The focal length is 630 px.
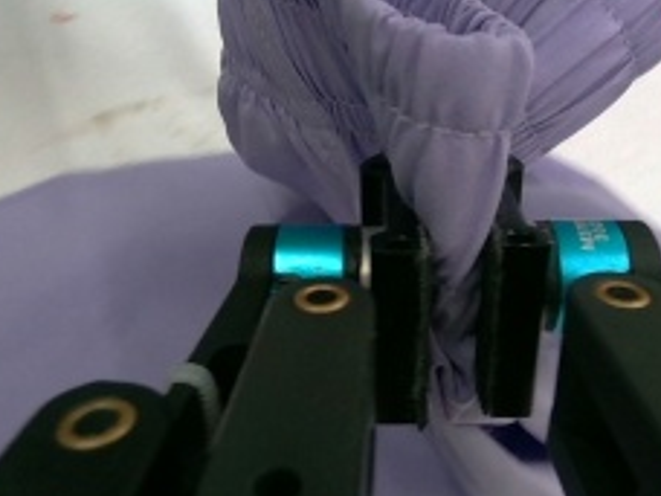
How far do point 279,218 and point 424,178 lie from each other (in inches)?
6.64

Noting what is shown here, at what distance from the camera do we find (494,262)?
0.298ft

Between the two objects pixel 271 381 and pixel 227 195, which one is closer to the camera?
pixel 271 381

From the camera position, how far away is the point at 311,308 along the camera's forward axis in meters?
0.073

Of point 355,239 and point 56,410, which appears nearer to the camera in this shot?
point 56,410

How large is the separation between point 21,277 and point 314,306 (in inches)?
7.83

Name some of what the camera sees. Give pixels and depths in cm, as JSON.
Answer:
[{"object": "elastic waistband", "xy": [381, 18], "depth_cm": 9.8}]

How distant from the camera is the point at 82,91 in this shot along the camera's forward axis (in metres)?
0.311

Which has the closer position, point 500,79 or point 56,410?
point 56,410

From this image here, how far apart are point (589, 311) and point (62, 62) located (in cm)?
32.0

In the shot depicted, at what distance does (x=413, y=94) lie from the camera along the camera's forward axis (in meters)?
0.097

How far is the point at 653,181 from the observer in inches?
11.46

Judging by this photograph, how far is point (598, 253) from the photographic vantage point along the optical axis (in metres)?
0.091

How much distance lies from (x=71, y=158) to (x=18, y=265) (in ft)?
0.195

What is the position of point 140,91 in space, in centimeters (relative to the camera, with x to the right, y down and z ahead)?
(-9.1, -7.6, 31.3)

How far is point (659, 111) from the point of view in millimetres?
328

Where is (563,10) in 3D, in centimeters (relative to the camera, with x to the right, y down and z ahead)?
(5.7, -5.8, 14.7)

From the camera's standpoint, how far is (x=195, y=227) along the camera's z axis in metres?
0.259
